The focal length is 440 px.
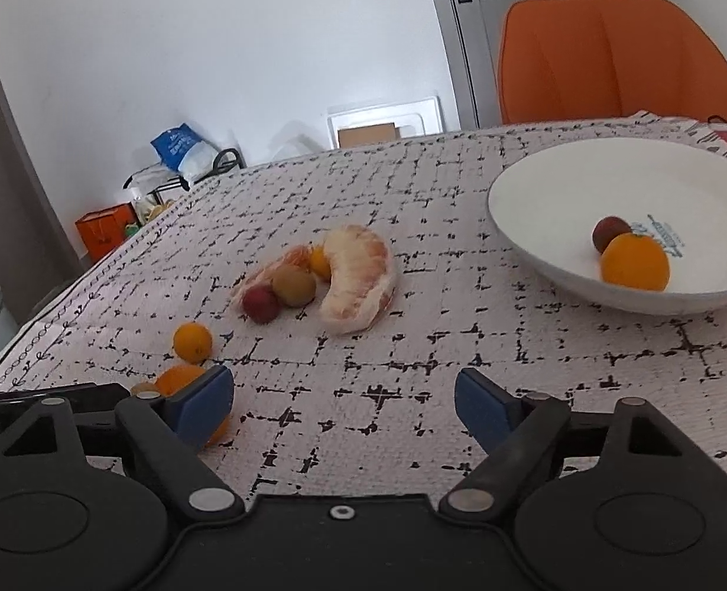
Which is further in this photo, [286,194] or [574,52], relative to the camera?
[574,52]

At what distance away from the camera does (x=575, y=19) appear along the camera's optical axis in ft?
1.95

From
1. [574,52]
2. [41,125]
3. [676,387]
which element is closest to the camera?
[676,387]

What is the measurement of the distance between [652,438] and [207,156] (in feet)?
6.68

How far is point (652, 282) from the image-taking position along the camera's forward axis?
178 millimetres

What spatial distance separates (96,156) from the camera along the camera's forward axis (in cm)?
209.5

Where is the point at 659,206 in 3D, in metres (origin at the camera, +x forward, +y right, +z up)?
(0.259, 0.213, 0.059)

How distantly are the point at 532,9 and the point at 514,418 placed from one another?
76.0 cm

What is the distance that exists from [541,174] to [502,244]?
65mm

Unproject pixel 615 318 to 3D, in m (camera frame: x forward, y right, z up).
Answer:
(0.203, 0.131, -0.014)

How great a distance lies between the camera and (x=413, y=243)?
309 millimetres

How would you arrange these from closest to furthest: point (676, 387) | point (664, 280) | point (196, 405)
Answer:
1. point (196, 405)
2. point (676, 387)
3. point (664, 280)

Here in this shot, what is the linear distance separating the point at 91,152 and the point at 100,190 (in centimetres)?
24.8

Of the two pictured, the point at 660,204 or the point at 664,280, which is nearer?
the point at 664,280

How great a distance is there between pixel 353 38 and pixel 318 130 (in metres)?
0.43

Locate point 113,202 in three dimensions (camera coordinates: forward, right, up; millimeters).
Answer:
(2262, -1468, 533)

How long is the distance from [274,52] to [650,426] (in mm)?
1896

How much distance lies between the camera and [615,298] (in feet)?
0.57

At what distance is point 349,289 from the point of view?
0.25 metres

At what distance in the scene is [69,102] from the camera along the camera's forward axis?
189.8 cm

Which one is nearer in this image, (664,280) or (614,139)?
(664,280)

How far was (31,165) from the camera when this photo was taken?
6.906ft

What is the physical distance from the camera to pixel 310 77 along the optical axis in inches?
64.95
